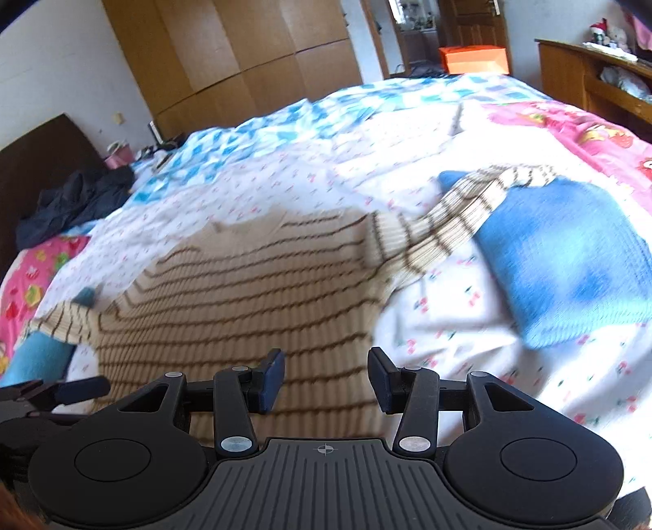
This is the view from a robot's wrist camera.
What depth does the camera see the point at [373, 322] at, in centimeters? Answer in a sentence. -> Seen from the camera, the point at [373, 322] lies at a depth of 23.7cm.
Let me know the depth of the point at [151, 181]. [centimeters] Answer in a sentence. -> The camera is separated from the point at [151, 181] by 91.0cm.
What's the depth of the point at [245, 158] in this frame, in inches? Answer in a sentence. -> The camera is separated from the point at [245, 158] by 27.0in.
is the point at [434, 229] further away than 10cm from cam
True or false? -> True.
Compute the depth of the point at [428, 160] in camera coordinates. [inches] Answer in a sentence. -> The camera sees the point at [428, 160] at a depth of 15.6in.
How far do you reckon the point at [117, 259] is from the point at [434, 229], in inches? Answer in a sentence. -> The point at [434, 229] lies at a distance from the point at [117, 259] of about 23.9in.
